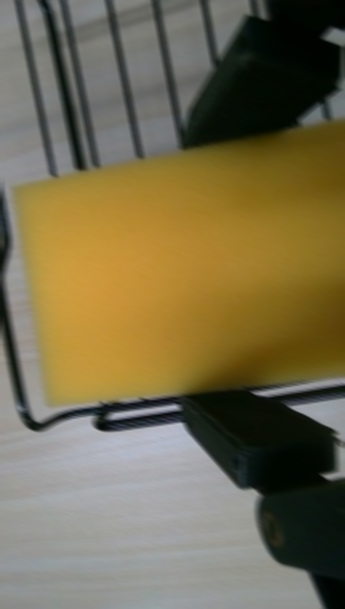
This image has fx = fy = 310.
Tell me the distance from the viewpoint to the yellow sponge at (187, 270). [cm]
about 7.5 centimetres
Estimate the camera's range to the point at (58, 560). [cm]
about 17.4 centimetres
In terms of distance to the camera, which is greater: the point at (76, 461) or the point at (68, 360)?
the point at (76, 461)
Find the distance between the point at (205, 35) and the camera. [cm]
about 14.8 centimetres
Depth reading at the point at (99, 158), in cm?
about 15.7 centimetres
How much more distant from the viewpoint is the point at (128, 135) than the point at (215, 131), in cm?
about 7.9 centimetres
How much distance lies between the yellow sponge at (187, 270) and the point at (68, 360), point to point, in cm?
about 4.3 centimetres
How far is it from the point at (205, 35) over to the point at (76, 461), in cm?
about 22.5 centimetres
